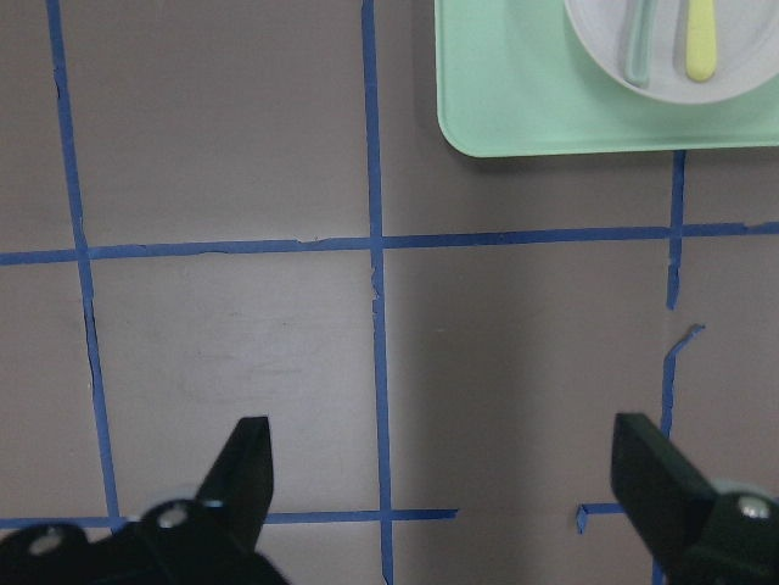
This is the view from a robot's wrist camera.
Distance, please: fingertips to the white plate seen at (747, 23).
17.4 in.

